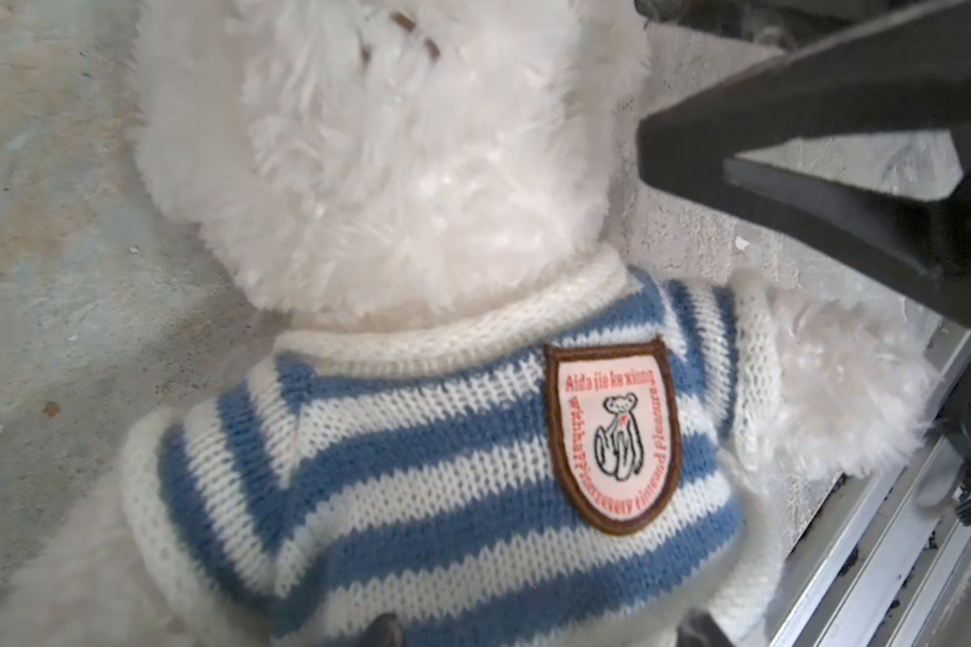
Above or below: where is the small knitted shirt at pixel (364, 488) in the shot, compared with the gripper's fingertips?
In the shot, the small knitted shirt at pixel (364, 488) is above the gripper's fingertips.

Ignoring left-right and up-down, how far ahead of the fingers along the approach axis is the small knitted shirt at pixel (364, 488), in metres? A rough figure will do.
The small knitted shirt at pixel (364, 488) is 0.02 metres ahead.

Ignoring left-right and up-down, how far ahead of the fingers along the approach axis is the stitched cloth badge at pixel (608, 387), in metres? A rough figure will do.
The stitched cloth badge at pixel (608, 387) is 0.04 metres ahead.

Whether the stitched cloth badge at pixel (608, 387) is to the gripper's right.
yes

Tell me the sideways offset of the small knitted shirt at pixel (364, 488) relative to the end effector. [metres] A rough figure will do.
0.03 metres to the left or so.

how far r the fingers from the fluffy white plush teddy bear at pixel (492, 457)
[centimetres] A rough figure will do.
approx 3 centimetres

